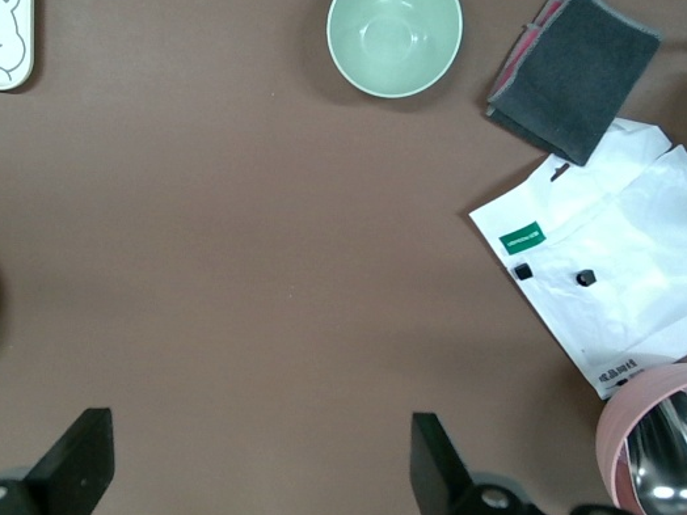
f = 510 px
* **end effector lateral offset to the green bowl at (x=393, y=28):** 10.6 centimeters to the right
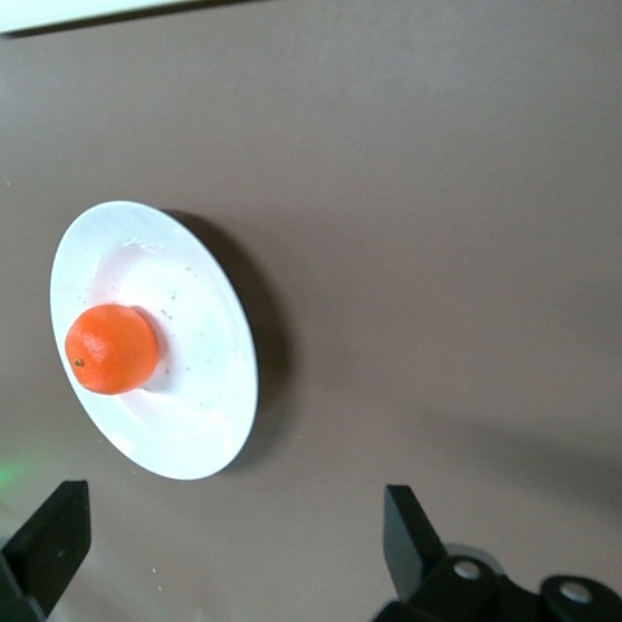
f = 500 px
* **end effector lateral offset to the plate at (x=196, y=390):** 5.0 centimeters to the left
